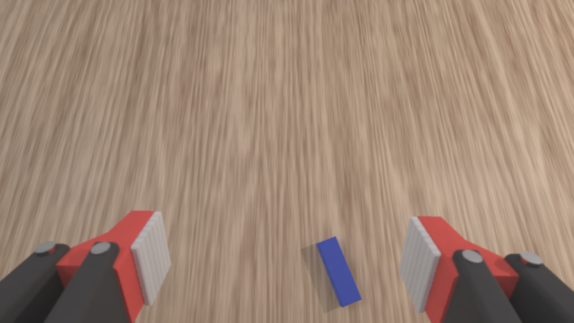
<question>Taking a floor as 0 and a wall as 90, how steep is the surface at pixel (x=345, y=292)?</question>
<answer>0°</answer>
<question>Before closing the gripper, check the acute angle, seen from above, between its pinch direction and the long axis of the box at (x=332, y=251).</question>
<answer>69°</answer>
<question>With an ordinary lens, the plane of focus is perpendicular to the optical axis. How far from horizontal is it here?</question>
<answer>20°</answer>
